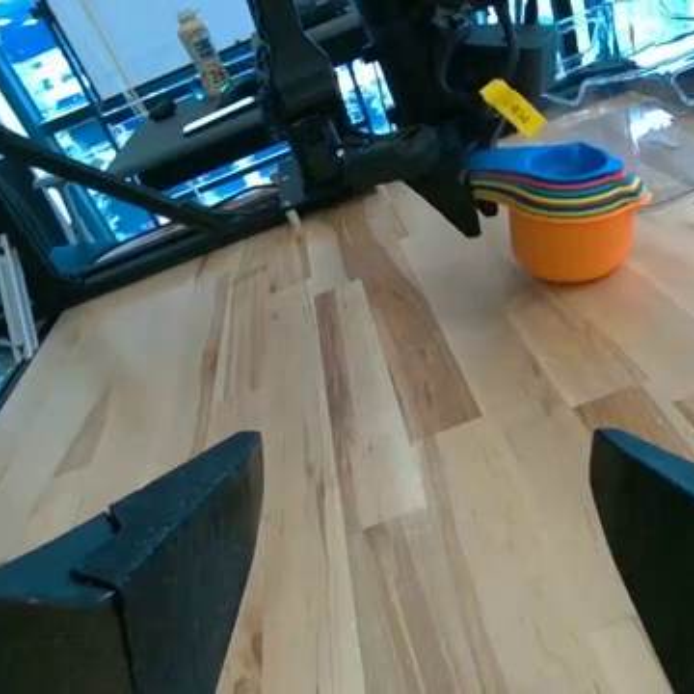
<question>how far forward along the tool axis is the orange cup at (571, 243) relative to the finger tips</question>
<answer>Roughly 11.8 in</answer>
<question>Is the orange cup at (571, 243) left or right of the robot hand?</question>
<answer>Right</answer>
